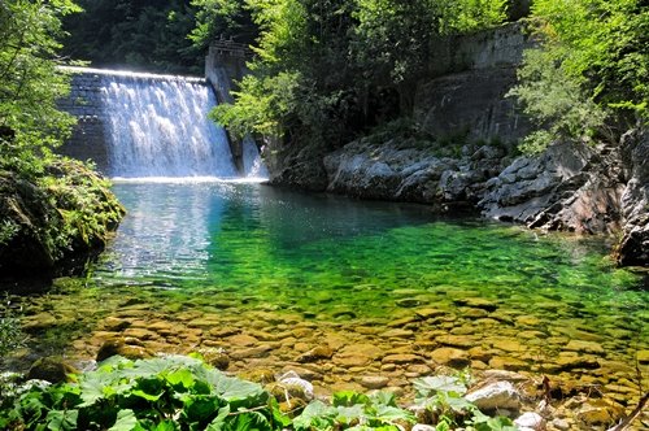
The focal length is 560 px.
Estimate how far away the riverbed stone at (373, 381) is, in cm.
469.9
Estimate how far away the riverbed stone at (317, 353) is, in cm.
528.3
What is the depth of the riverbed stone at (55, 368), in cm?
369.7
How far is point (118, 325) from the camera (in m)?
6.066
